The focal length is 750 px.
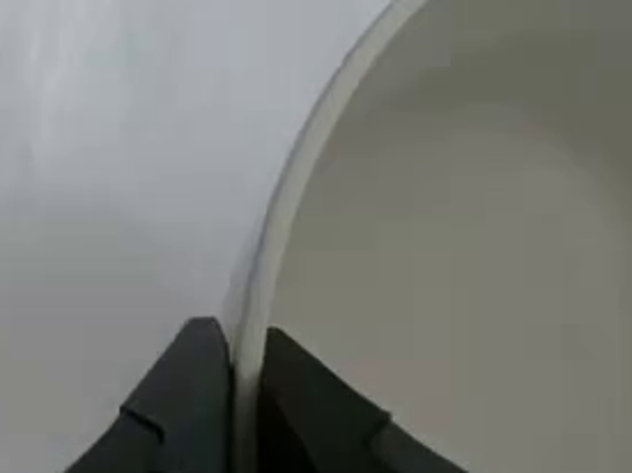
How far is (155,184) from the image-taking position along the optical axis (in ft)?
0.950

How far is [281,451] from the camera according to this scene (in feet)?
0.254

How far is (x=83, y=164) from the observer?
26.9 cm

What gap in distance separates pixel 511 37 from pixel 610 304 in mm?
69

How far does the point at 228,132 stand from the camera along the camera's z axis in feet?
1.044

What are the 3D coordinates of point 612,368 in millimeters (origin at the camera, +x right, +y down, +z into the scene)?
(64, 30, 185)

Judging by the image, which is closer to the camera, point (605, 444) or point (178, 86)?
point (605, 444)

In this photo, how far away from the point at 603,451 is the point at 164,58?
210 mm

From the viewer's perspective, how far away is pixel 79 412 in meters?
0.253

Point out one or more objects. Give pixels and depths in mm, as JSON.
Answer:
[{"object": "pale grey-beige bowl", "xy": [525, 246], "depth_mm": 172}]

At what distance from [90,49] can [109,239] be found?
0.075m

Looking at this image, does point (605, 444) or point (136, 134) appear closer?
point (605, 444)

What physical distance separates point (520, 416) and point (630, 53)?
0.256ft

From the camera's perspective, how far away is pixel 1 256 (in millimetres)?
241

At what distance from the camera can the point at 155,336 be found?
28.0 cm

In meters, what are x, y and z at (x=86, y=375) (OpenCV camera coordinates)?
(-0.082, 0.050, 0.257)

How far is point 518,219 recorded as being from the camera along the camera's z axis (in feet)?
0.559

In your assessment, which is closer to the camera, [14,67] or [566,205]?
[566,205]
